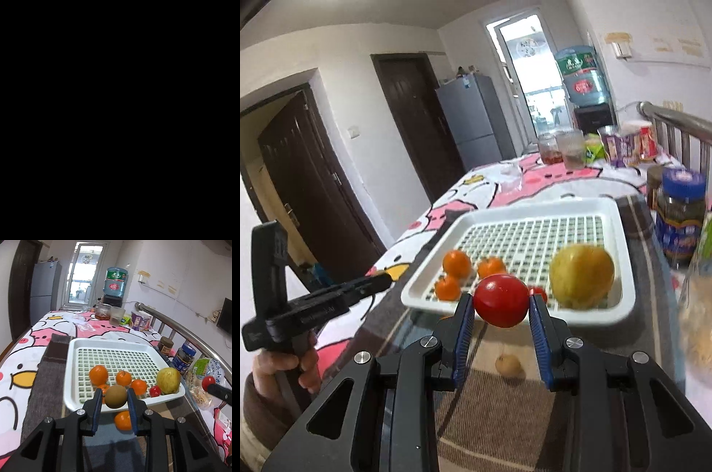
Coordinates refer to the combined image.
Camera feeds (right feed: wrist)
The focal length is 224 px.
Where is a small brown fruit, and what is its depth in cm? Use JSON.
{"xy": [508, 364], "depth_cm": 19.2}
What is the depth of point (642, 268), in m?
0.252
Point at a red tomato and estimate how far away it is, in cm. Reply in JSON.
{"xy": [501, 304], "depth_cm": 10.9}
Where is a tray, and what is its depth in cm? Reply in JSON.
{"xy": [614, 234], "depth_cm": 28.4}
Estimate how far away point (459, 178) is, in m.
2.569
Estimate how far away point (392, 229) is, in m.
1.730
